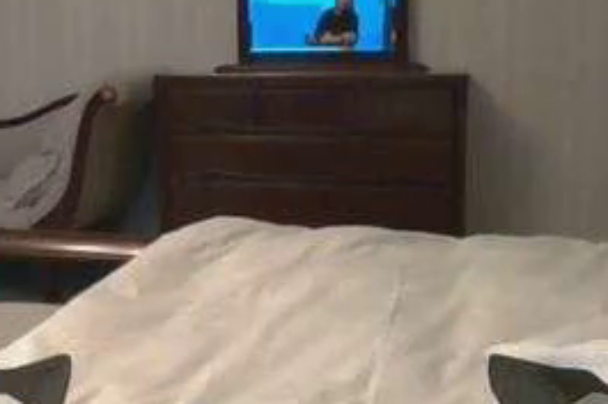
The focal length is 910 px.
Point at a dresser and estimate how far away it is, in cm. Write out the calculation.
Pixel: (329, 148)
Edge pixels: (156, 147), (463, 152)
Span in pixels = √((463 − 156)² + (152 − 147)²) = 307 px
True span ≈ 111.4 cm
Distance = focal length × true span ÷ span in pixels = 910 × 111.4 ÷ 307 = 330.2 cm
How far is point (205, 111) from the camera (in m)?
3.350
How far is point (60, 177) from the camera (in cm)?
329.1
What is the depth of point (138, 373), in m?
1.052
